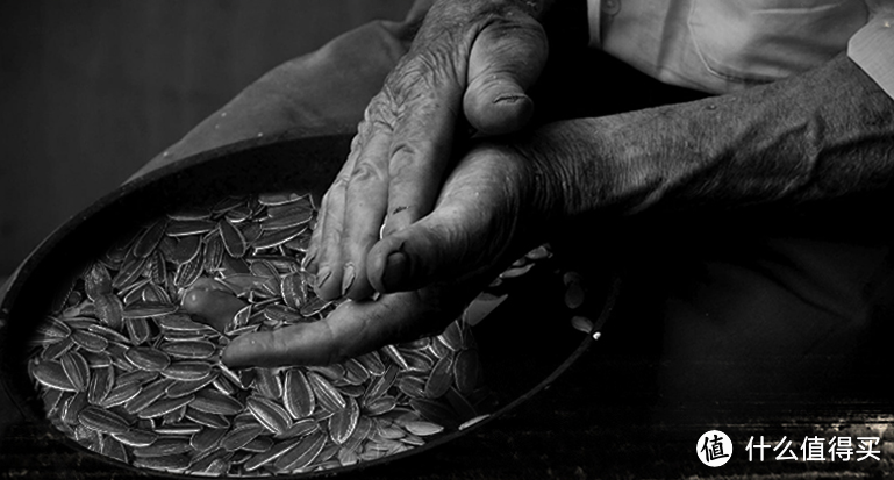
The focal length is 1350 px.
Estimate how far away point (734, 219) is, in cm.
71.0
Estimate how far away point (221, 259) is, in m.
0.693
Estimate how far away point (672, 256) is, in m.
0.699
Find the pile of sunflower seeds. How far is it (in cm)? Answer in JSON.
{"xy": [221, 409], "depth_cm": 62.3}
